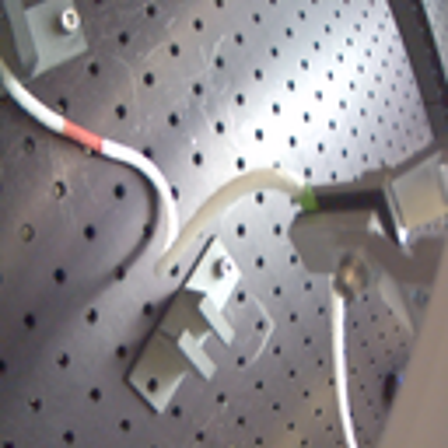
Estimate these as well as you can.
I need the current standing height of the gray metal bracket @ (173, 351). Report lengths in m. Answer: approximately 0.029 meters
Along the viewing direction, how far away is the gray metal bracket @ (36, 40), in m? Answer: approximately 0.169 meters
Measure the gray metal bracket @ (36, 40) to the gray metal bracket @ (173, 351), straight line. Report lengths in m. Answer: approximately 0.154 meters
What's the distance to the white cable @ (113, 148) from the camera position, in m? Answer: approximately 0.194 meters
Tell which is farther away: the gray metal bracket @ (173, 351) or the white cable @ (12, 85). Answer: the gray metal bracket
